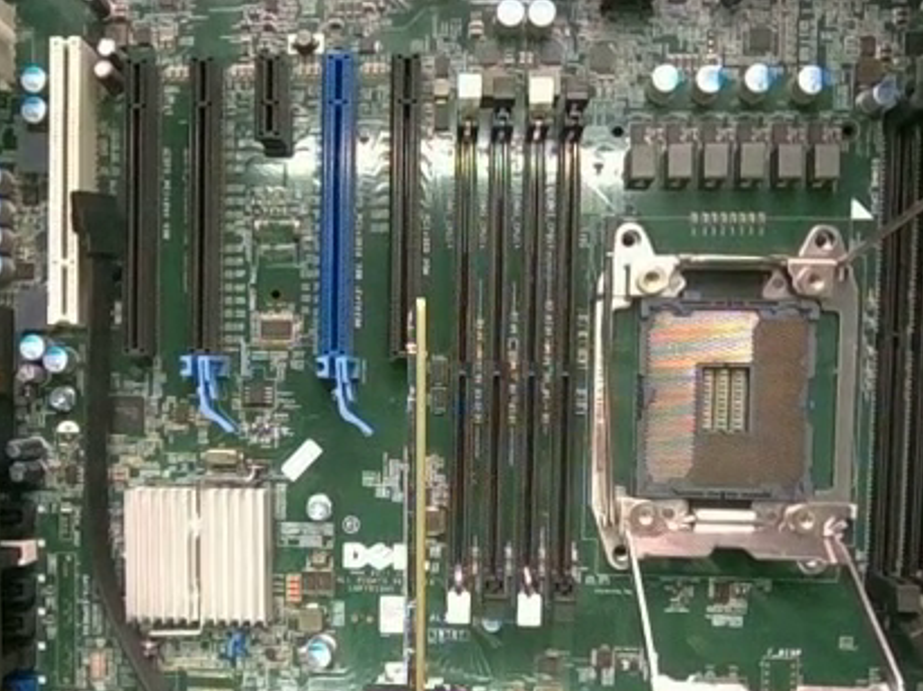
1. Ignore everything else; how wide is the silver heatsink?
approximately 4.5 centimeters
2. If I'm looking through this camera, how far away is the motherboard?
approximately 26.6 centimeters
